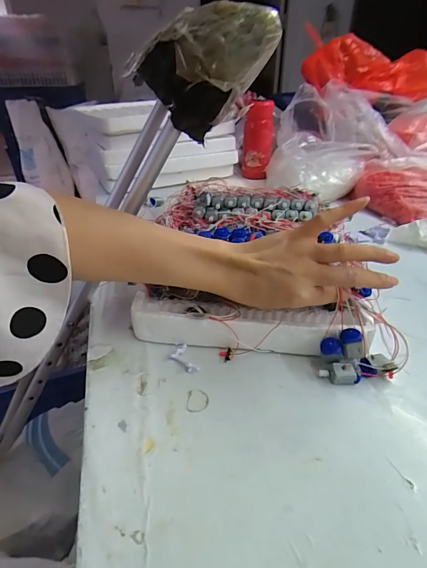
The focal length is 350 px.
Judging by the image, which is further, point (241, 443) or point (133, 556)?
point (241, 443)

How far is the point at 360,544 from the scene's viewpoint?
0.222 meters

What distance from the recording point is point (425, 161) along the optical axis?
2.234ft

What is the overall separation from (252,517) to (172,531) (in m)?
0.054

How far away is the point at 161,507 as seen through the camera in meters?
0.241

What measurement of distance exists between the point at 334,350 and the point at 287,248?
10.5cm

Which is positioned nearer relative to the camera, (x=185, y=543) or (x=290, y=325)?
(x=185, y=543)

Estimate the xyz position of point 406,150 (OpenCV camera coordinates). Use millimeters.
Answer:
(388, -269, 704)

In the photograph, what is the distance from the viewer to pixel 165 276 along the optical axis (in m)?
0.332

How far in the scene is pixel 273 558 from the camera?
21.6 cm

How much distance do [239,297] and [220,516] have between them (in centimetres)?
18.0

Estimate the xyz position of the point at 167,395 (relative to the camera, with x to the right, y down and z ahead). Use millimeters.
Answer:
(-42, 102, 321)

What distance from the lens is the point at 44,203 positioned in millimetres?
287

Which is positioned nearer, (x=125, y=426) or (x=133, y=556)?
(x=133, y=556)

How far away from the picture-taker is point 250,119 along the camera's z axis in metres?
0.831

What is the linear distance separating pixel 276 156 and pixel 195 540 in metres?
0.797

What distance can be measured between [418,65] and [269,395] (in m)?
0.983

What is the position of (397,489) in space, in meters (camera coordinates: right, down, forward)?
(0.132, 0.148, 0.251)

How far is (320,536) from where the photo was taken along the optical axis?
226 mm

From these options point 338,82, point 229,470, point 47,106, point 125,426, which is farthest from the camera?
point 47,106

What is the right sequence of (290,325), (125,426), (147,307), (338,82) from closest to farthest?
(125,426)
(290,325)
(147,307)
(338,82)

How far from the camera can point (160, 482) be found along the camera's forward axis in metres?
0.255

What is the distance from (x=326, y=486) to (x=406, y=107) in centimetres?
94.5
